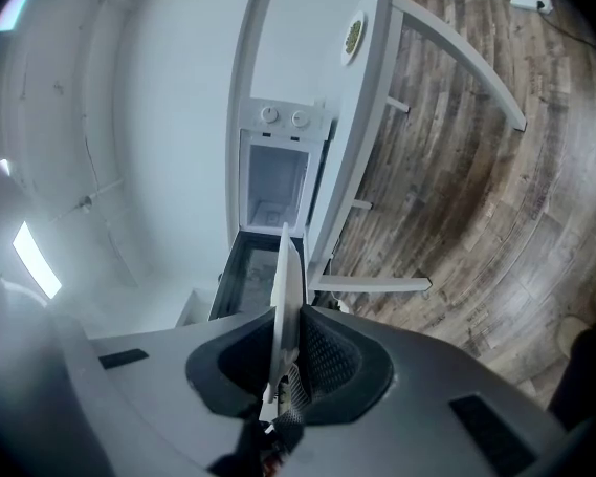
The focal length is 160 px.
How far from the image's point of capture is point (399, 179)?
104.7 centimetres

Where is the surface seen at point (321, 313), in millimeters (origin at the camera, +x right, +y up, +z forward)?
(14, -47, 94)

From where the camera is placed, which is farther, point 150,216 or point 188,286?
point 188,286

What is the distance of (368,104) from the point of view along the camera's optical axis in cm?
23.9

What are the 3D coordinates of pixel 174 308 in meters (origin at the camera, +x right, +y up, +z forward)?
(-1.938, -1.141, 2.020)

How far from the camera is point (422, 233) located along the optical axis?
0.825m

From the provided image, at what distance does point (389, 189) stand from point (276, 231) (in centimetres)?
109.4

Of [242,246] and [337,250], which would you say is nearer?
[242,246]

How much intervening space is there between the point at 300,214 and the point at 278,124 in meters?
0.285

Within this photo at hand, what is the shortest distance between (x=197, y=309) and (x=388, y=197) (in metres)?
3.680

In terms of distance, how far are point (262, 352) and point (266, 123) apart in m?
0.445

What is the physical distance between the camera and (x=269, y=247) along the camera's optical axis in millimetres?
530

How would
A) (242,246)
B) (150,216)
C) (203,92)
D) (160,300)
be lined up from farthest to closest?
(160,300) → (150,216) → (203,92) → (242,246)

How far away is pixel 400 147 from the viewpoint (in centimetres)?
100.8

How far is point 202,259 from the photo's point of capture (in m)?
2.234

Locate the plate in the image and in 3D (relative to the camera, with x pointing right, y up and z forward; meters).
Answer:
[283, 290], at (-0.010, -0.036, 0.106)

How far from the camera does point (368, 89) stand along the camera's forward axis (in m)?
0.219

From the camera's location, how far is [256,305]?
0.382m
